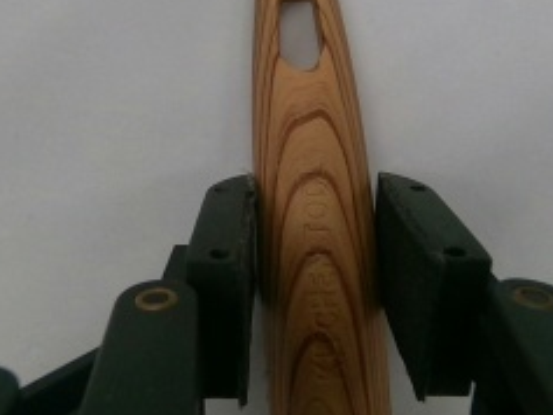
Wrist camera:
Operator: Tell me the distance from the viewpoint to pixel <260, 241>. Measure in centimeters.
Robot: 9.1 cm
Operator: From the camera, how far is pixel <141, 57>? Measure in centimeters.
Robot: 11.4 cm
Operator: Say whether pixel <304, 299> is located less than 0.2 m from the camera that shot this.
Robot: yep
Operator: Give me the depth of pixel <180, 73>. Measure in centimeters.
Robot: 11.3 cm
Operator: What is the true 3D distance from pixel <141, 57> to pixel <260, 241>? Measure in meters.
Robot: 0.054 m
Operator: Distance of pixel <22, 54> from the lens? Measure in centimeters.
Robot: 11.4 cm
